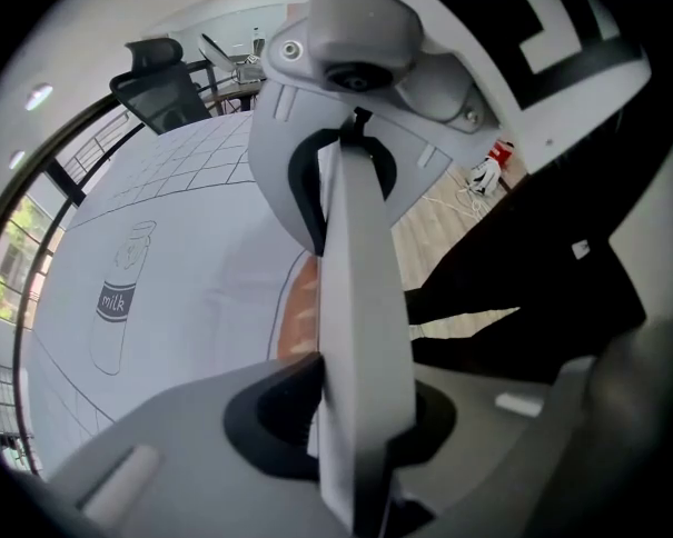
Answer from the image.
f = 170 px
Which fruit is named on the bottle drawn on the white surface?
No fruit; it says "milk".
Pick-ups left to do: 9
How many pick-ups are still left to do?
There are 9 pick-ups left to do.
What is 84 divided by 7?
It's 12.
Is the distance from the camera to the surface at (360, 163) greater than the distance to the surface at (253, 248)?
no
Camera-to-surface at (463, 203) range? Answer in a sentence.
The estimated depth of the surface at (463, 203) from the camera is 1.402 meters.
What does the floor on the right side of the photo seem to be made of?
The floor seems to be made of wood or a wood-look laminate.
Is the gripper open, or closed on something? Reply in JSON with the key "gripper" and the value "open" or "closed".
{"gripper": "closed"}
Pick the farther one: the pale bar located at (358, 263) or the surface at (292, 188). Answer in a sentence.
Comparing the pale bar located at (358, 263) with the surface at (292, 188), the object at greater depth is the surface at (292, 188).
